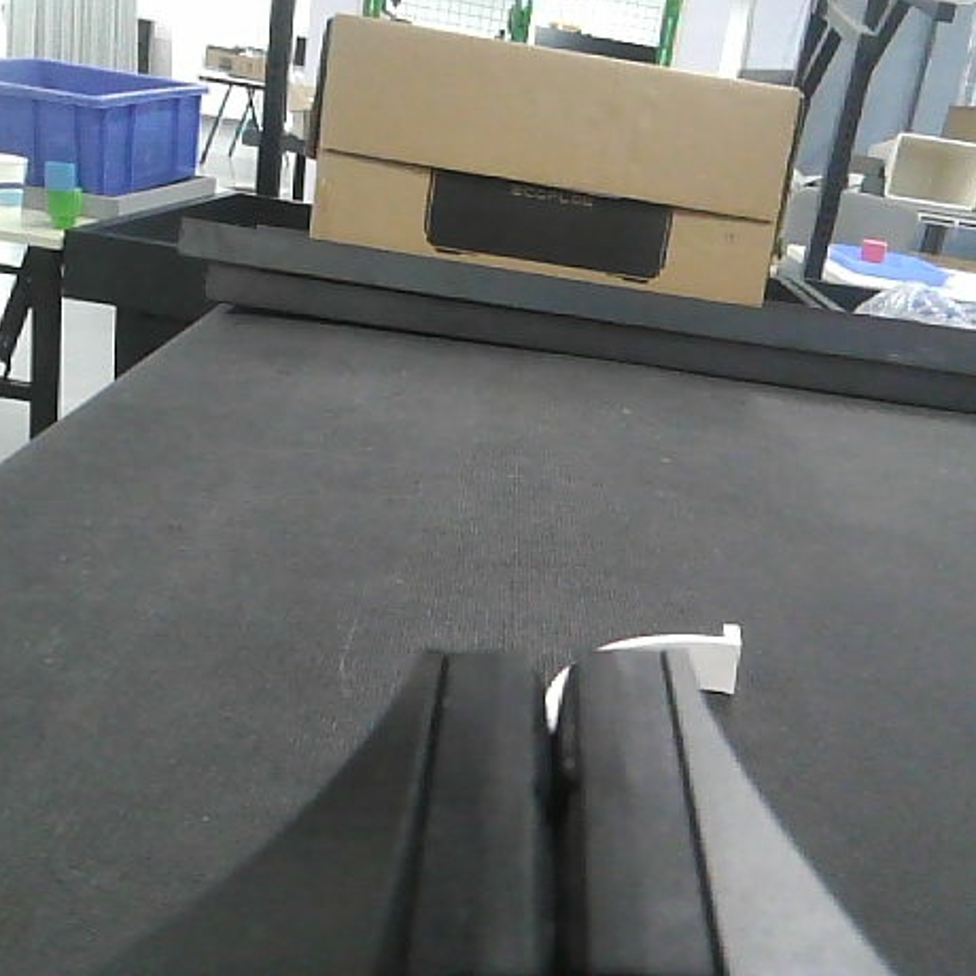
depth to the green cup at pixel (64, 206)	1.486 metres.
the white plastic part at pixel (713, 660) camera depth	0.491 metres.
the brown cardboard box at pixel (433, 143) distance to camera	1.034 metres.
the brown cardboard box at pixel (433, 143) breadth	0.214 metres.
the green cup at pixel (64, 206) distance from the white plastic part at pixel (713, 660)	1.306 metres.
